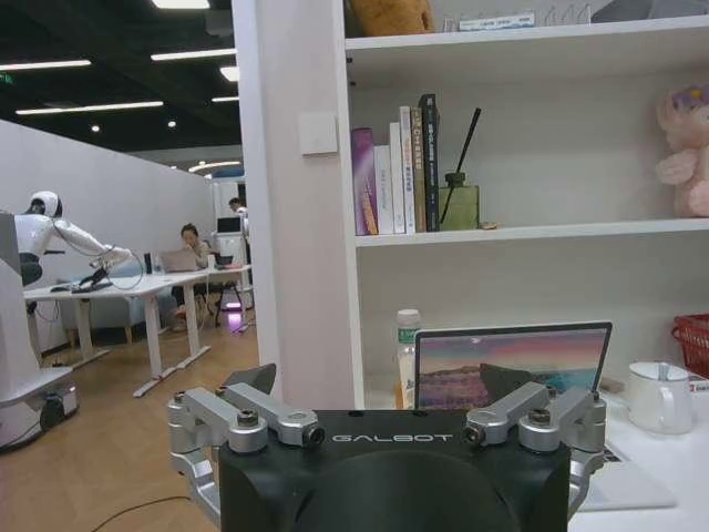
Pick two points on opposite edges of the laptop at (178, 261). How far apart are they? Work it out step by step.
Real size ≈ 34.5 cm
Endpoints: (162, 263), (195, 259)
Size in pixels = √((195 - 162)² + (263 - 259)²) = 33 px
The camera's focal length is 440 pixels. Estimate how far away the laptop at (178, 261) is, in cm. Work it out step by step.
Distance from the camera = focal length × real size / size in pixels = 440 × 34.5 / 33 = 460.0 cm
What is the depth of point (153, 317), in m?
3.159
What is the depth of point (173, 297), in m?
4.695
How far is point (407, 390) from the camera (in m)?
0.798
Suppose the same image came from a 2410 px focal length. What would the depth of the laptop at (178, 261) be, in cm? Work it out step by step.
Distance from the camera = focal length × real size / size in pixels = 2410 × 34.5 / 33 = 2519.5 cm
